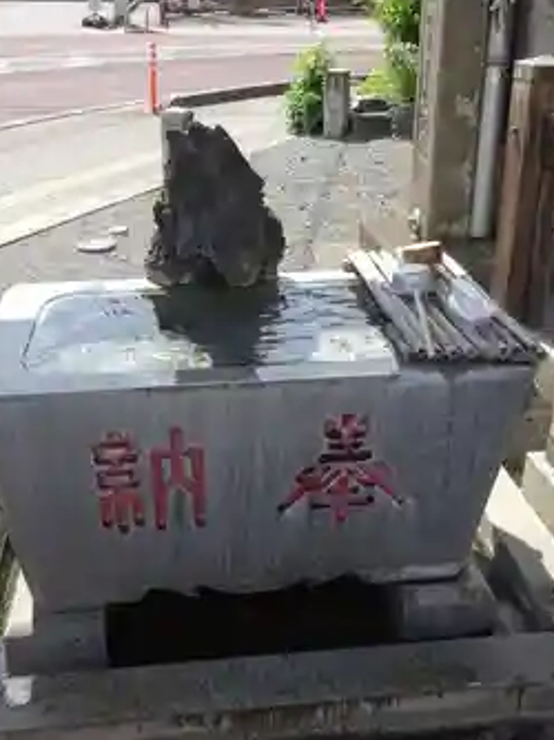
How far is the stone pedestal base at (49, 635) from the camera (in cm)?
239.3
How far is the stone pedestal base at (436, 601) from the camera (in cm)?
251.2
